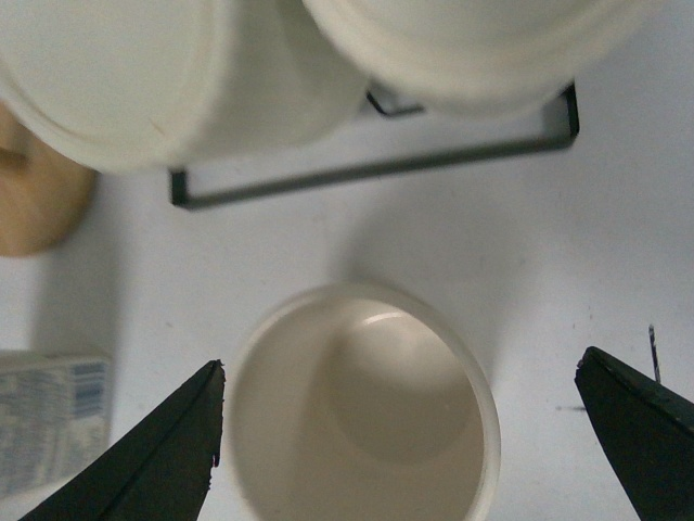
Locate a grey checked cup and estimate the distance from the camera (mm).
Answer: The camera can't see the grey checked cup from here.
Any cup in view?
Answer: yes
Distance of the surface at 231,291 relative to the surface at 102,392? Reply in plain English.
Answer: Looks like 104 millimetres.
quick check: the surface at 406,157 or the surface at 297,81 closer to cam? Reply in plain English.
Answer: The surface at 297,81 is in front.
